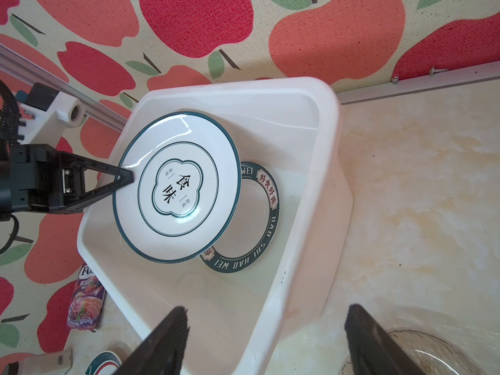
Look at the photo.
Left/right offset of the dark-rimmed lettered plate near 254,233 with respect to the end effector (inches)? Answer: 0.6in left
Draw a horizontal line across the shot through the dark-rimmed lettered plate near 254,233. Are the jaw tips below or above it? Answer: below
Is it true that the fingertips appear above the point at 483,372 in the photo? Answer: yes
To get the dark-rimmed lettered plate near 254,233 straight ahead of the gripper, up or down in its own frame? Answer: down
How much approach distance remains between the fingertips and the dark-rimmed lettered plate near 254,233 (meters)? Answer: about 0.231m
